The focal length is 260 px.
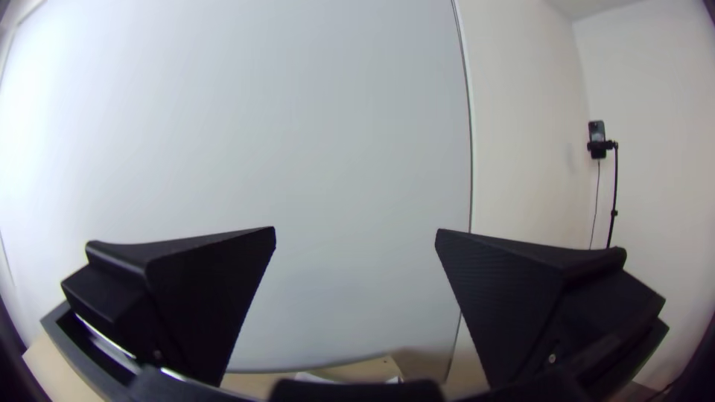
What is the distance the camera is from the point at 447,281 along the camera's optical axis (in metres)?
0.628

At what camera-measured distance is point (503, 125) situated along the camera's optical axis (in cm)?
65.4

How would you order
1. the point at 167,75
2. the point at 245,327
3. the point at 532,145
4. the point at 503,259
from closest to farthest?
the point at 503,259
the point at 167,75
the point at 245,327
the point at 532,145

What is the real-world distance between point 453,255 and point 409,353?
0.735 metres

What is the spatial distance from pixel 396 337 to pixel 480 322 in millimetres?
668

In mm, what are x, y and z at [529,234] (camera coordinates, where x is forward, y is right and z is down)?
(724, 602, 224)

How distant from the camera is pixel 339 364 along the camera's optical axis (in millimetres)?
541

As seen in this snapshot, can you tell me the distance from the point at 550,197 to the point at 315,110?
0.874 metres

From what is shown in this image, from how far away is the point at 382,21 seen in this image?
1.764 feet

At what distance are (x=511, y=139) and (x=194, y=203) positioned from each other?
840mm

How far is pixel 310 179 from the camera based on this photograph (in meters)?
0.513

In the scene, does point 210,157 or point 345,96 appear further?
point 345,96

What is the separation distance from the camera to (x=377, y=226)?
1.840ft

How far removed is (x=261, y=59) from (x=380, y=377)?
754mm

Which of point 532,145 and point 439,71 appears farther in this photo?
point 532,145

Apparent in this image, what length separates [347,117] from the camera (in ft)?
1.728

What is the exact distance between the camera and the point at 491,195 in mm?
654

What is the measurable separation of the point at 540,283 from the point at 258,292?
56.2 centimetres

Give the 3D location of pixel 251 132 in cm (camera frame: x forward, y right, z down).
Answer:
(47.2, -20.6, -7.3)

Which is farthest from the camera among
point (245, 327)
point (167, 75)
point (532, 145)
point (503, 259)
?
point (532, 145)

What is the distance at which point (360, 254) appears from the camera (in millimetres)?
552

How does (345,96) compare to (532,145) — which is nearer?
(345,96)

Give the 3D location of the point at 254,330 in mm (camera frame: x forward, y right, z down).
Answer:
(479, -238, 376)
